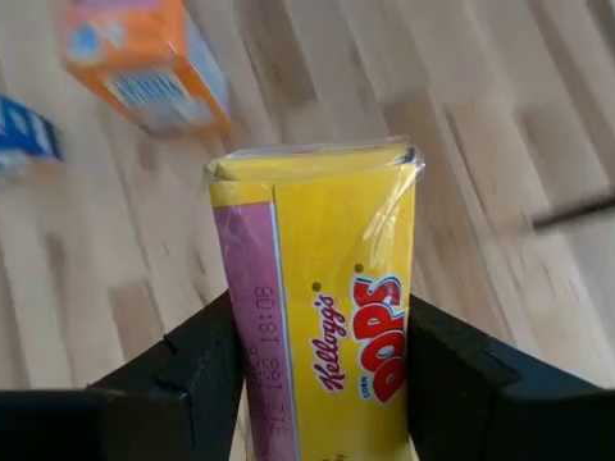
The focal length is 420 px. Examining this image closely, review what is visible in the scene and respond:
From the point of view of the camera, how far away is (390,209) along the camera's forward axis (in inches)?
3.11

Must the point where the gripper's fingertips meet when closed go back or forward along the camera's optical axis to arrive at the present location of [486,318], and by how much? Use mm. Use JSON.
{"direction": "forward", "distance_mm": 205}

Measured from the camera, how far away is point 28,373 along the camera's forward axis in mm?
340

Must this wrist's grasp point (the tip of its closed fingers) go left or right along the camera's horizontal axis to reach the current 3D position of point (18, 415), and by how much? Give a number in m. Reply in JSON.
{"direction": "left", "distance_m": 0.028}

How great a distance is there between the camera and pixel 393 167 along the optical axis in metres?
0.080

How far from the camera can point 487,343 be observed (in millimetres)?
74

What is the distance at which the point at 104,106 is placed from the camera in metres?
0.362

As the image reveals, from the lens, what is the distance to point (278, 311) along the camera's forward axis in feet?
0.254

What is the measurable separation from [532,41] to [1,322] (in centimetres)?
50.1

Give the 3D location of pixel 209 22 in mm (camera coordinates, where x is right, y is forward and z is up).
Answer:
(-87, 362, 184)

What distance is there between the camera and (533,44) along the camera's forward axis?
1.099 feet

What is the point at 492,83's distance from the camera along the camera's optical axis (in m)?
0.334

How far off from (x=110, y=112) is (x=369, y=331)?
361 mm

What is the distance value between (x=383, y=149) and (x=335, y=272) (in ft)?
0.087

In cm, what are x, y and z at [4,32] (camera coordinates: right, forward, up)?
(-29.4, 38.0, 19.2)

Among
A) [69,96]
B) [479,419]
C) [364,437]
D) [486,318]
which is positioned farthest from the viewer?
[69,96]

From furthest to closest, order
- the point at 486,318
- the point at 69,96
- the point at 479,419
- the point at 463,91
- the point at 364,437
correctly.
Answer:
1. the point at 69,96
2. the point at 463,91
3. the point at 486,318
4. the point at 364,437
5. the point at 479,419

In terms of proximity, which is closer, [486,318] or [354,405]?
[354,405]

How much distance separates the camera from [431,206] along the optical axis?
328 mm

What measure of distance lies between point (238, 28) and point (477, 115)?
0.696 feet

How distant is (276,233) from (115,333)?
31.7 cm

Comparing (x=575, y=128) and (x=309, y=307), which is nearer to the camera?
(x=309, y=307)

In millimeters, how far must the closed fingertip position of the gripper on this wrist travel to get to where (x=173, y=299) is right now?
257

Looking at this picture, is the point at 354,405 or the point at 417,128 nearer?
the point at 354,405

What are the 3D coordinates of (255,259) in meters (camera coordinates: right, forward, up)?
(-0.010, 0.076, -0.005)

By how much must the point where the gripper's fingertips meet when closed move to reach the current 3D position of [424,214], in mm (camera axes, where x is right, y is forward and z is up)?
(87, 218, 31)
